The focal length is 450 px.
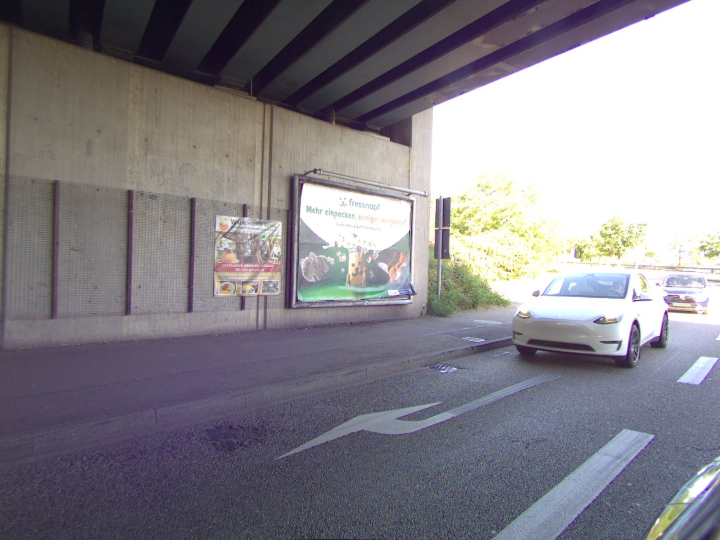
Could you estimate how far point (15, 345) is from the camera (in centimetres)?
620

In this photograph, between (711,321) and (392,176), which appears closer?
(392,176)

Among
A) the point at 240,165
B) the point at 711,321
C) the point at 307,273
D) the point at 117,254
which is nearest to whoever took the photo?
the point at 117,254

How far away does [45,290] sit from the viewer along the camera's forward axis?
21.0 ft

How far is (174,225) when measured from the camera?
7.74 meters

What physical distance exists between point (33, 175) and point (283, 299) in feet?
15.7

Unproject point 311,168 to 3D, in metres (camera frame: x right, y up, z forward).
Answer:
(-1.03, 2.05, 9.36)

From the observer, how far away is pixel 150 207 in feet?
24.4

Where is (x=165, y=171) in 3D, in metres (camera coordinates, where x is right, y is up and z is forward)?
(-3.39, 1.66, 7.61)

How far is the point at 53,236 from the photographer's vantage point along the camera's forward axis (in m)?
6.47

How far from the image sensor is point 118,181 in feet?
23.2

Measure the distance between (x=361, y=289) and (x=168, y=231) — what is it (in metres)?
4.66

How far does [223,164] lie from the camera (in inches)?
328

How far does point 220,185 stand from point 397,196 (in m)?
4.77

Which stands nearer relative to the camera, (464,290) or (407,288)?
(407,288)

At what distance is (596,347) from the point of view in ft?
24.4

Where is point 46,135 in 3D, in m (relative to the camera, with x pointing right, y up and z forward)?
(-4.67, 1.92, 6.39)

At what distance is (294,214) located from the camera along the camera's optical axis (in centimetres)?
931

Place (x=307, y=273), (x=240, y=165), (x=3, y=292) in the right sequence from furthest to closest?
(x=307, y=273) > (x=240, y=165) > (x=3, y=292)

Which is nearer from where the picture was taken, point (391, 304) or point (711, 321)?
point (391, 304)

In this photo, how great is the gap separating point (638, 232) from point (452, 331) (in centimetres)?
4940

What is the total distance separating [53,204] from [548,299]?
852 cm

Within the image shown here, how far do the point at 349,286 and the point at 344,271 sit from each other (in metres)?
0.37
